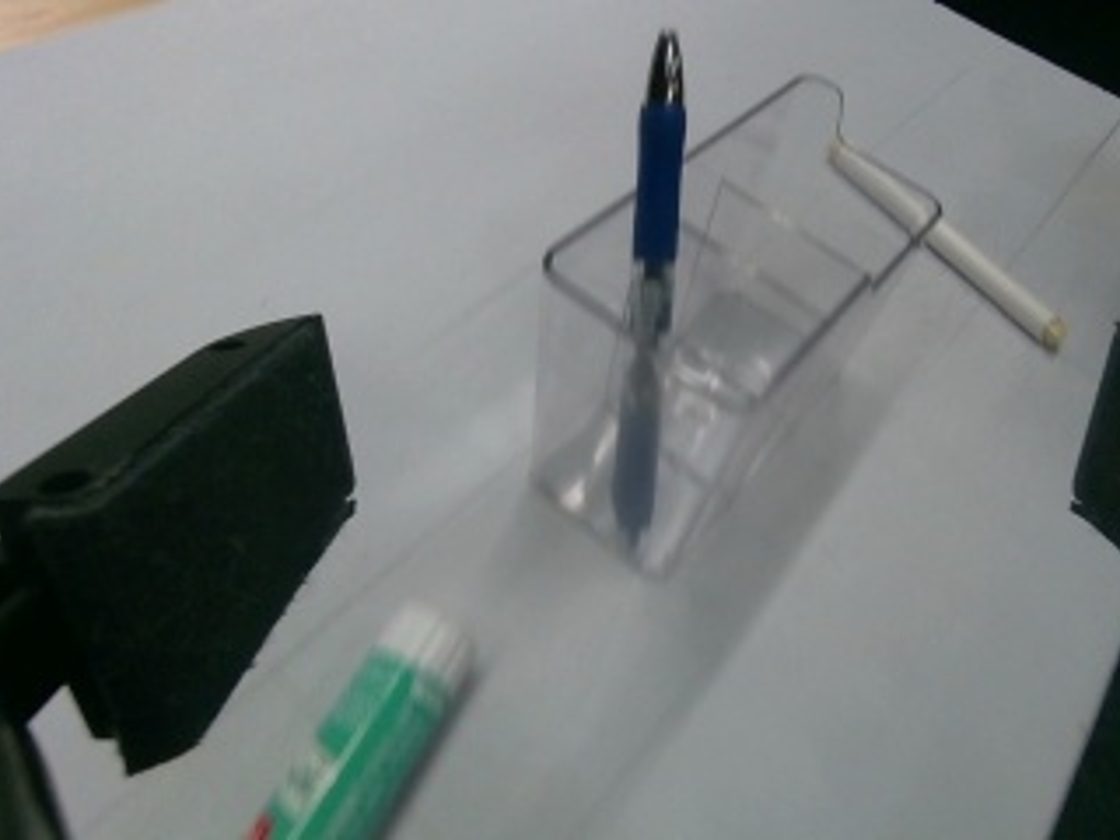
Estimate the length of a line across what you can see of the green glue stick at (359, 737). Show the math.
Actual size ≈ 2.4 cm
Opposite edges: (328, 717), (410, 771)
Apparent size = √((410 - 328)² + (771 - 717)²) = 98 px
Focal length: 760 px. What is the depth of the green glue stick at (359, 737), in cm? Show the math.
Depth = focal length × actual size / apparent size = 760 × 2.4 / 98 = 18.6 cm
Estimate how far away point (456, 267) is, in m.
0.31
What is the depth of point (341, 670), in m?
0.21
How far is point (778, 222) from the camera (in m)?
0.25
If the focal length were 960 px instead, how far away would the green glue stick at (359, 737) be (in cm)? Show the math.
Depth = focal length × actual size / apparent size = 960 × 2.4 / 98 = 23.5 cm
